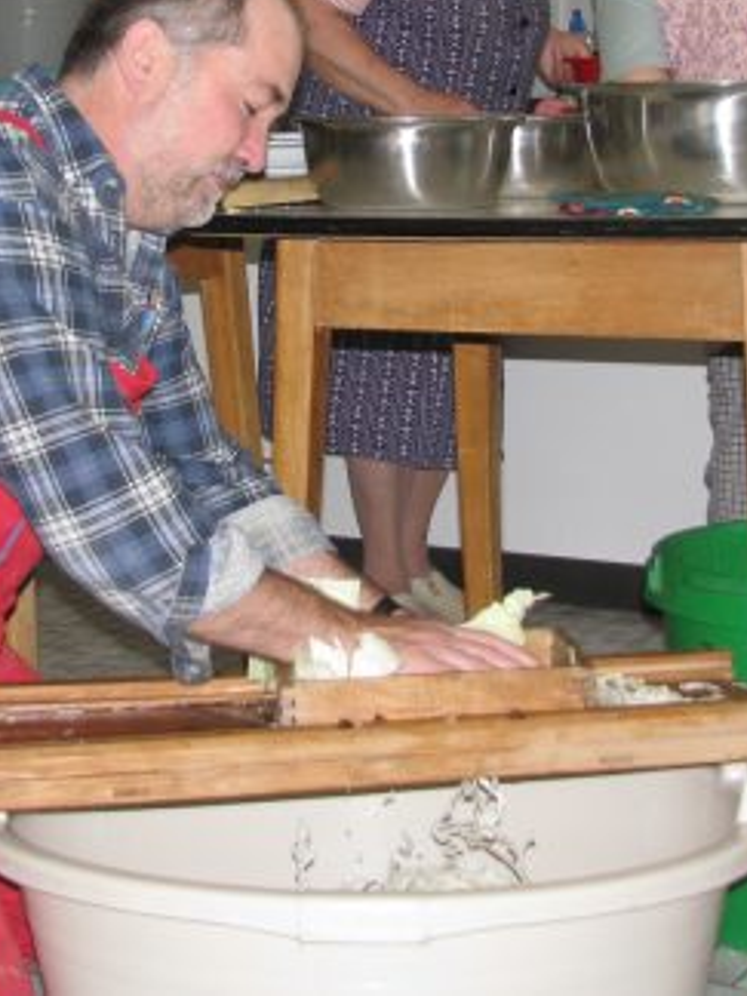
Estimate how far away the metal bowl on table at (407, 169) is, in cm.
240.8
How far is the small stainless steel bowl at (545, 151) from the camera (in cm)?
261.1
